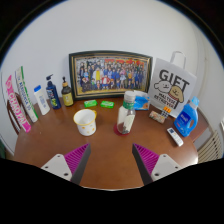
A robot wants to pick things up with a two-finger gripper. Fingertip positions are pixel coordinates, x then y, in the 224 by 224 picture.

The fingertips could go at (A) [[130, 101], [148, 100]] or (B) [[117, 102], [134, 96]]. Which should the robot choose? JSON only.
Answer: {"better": "B", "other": "finger_hits_object"}

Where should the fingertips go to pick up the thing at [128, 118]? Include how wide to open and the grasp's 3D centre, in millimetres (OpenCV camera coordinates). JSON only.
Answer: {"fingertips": [[120, 100], [137, 104]], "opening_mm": 57, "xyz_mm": [53, -29, 285]}

